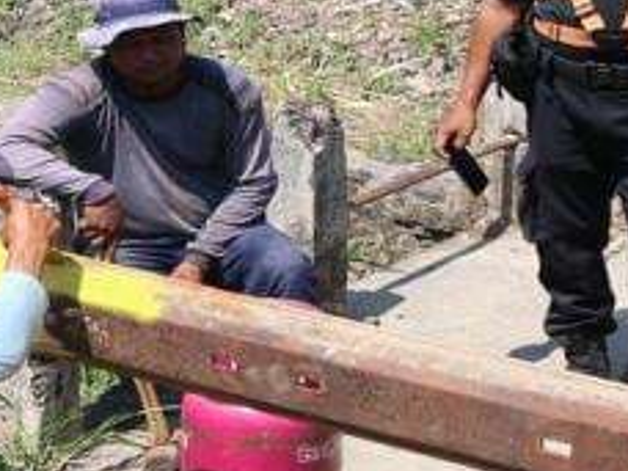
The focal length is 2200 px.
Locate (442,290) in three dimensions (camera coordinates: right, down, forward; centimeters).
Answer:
(43, 18, 740)

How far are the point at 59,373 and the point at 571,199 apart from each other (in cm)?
144

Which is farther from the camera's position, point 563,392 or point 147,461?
point 147,461

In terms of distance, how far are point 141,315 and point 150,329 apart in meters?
0.04

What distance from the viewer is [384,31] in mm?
9756

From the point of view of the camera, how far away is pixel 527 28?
19.3 ft

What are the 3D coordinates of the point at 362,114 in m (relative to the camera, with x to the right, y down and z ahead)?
(0.20, -0.50, 9.03)

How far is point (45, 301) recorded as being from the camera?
14.2 feet

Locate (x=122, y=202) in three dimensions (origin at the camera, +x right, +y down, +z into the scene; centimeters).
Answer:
(-51, -9, 588)

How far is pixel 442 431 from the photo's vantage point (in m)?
4.13

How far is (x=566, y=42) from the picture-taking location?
5.75m

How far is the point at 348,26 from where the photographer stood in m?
9.87

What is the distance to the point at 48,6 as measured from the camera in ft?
34.1

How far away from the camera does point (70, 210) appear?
556cm

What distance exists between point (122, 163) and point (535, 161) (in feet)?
3.66

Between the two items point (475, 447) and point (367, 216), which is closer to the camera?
point (475, 447)

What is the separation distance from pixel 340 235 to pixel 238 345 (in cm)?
245

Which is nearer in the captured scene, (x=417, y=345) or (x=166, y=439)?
(x=417, y=345)

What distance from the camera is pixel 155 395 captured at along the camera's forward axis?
588 centimetres

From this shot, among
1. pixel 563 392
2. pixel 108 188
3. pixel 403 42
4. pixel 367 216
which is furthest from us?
pixel 403 42

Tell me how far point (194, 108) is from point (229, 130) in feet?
0.37

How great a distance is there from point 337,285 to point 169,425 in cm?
99

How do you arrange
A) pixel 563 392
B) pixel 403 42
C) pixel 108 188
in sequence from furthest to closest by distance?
pixel 403 42 > pixel 108 188 > pixel 563 392
